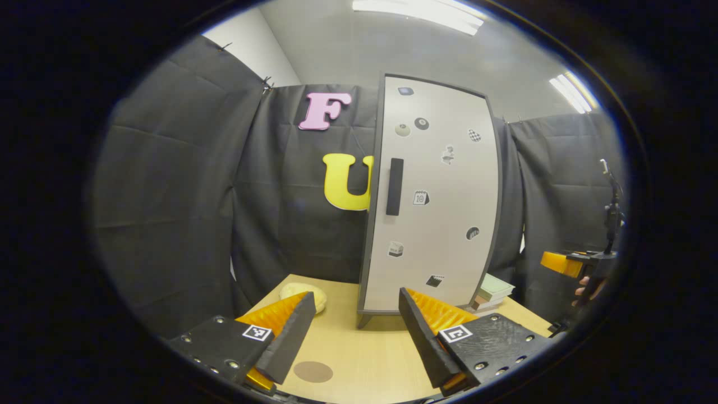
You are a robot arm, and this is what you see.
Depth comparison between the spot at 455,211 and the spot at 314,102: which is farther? the spot at 314,102
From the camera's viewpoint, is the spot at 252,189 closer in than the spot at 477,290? no
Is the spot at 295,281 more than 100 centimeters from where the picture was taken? no
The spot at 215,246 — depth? about 67.6 centimeters
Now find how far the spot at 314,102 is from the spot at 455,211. about 99.5 centimeters
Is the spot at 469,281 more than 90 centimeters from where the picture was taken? no
